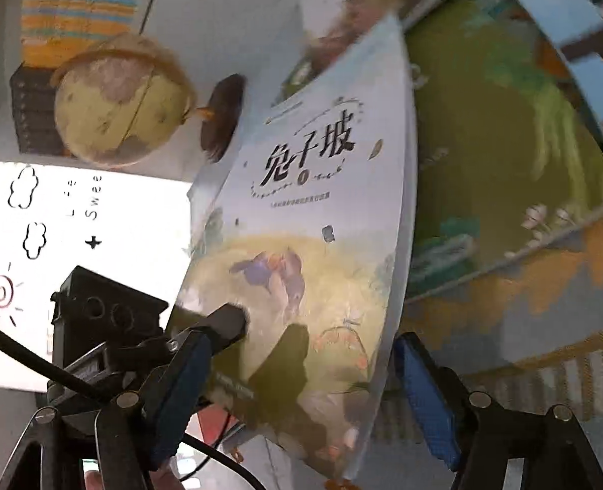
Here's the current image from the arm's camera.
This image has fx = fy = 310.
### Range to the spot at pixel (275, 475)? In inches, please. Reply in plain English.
The spot at pixel (275, 475) has a depth from the camera of 8.8 inches.

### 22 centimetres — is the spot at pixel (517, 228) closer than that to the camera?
yes

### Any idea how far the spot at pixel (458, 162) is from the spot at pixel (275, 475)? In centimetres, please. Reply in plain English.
The 3D distance between the spot at pixel (458, 162) and the spot at pixel (275, 475) comes to 28.2 centimetres.

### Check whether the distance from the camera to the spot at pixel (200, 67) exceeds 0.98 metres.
no

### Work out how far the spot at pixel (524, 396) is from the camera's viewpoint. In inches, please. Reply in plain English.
From where the picture was taken, the spot at pixel (524, 396) is about 3.3 inches away.

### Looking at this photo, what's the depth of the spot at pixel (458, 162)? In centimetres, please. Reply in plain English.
The spot at pixel (458, 162) sits 11.5 centimetres from the camera.

